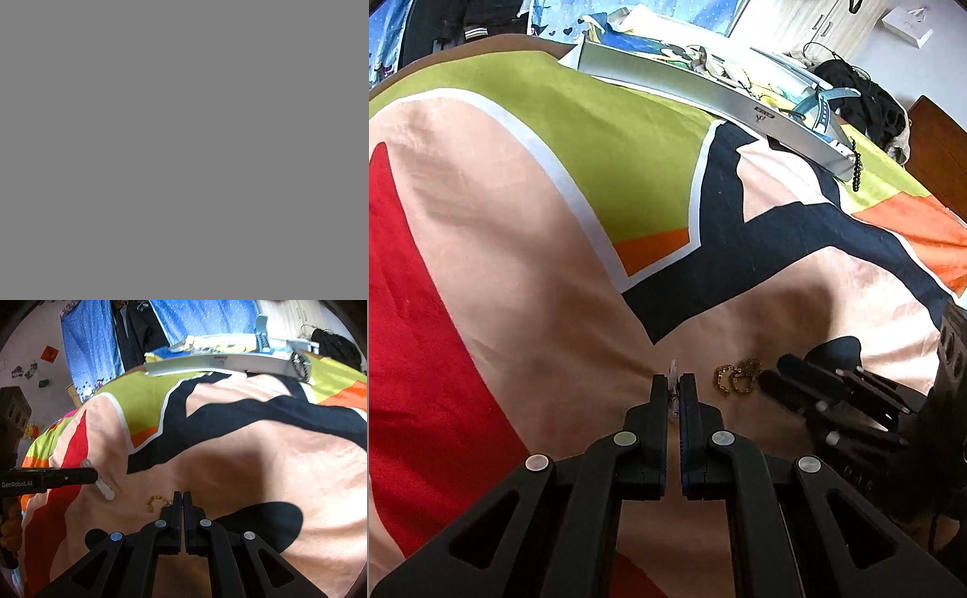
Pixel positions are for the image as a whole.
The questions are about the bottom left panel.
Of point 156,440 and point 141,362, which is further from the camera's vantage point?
point 141,362

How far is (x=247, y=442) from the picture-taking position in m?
0.133

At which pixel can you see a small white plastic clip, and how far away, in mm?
[104, 487], 150 mm

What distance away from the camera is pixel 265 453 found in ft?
0.394

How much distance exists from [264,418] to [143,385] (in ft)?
0.758

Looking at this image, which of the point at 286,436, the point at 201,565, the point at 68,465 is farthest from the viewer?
the point at 68,465

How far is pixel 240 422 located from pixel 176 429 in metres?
0.081

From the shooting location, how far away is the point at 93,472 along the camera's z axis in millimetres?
138

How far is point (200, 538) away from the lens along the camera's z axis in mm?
72

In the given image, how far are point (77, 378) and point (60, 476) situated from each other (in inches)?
56.49

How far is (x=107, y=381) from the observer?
3.122ft

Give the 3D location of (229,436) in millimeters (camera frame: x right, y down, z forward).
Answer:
(52, -24, 144)

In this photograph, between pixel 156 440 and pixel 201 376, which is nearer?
pixel 156 440

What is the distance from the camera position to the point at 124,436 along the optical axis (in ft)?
0.725

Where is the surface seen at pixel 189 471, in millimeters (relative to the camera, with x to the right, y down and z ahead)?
(9, 13, 157)

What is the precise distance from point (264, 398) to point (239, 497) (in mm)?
144

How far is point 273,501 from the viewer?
10.6cm

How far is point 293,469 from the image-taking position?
0.329ft
